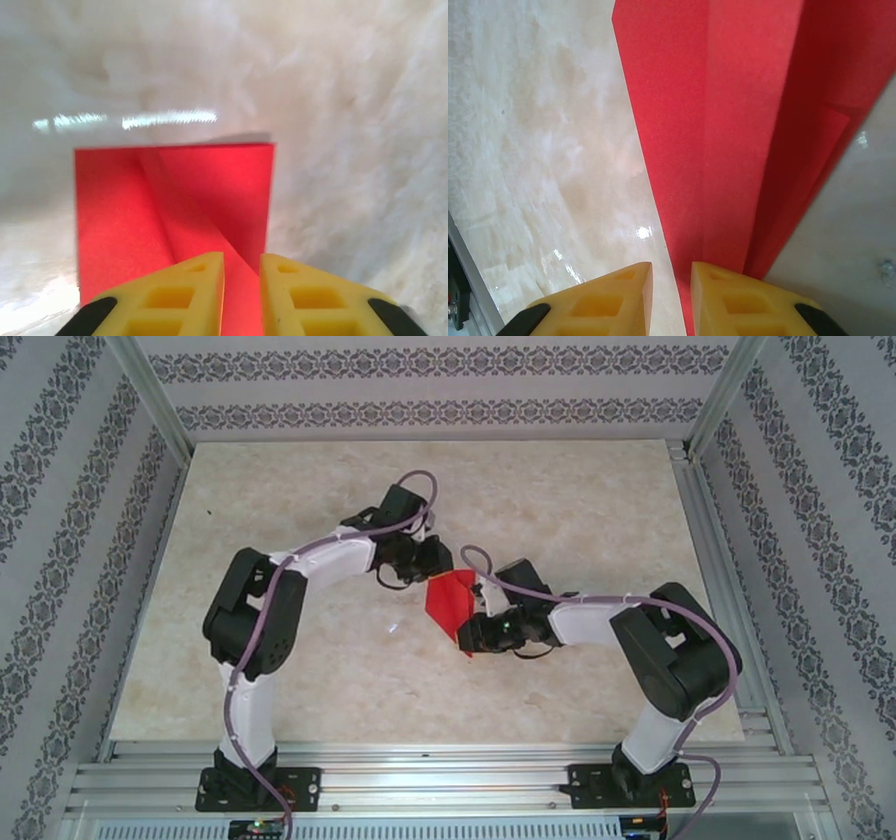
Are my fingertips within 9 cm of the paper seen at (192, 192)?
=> yep
